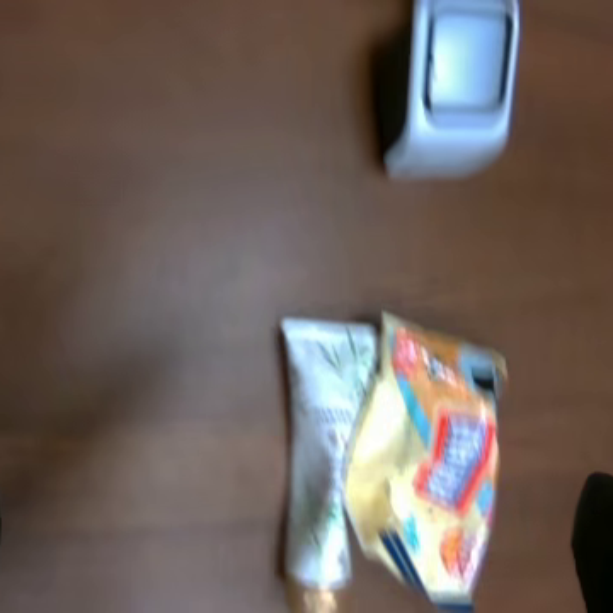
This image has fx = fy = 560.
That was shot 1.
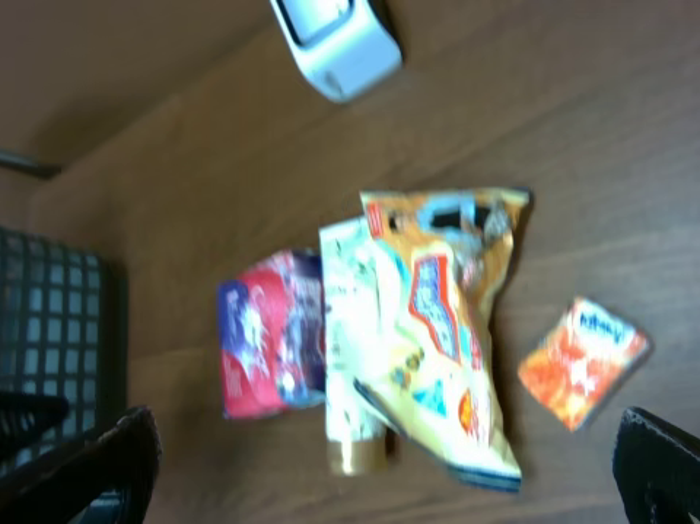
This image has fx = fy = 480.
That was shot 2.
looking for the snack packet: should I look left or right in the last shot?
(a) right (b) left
a
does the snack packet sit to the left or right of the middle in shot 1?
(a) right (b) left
a
